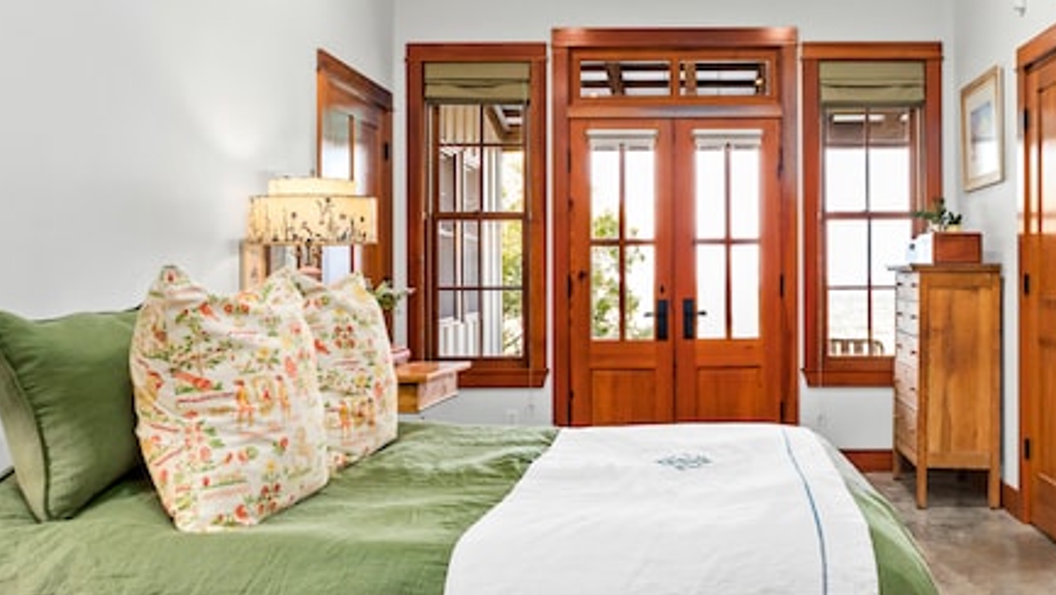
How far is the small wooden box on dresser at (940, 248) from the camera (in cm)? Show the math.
Edges: (907, 248), (983, 247)
Physical span: about 37.3 cm
Span in the image = sqrt((983 - 907)^2 + (248 - 247)^2) = 76 px
Focal length: about 1130 px
Distance = focal length * physical span / span in the image = 1130 * 37.3 / 76 = 554.6 cm
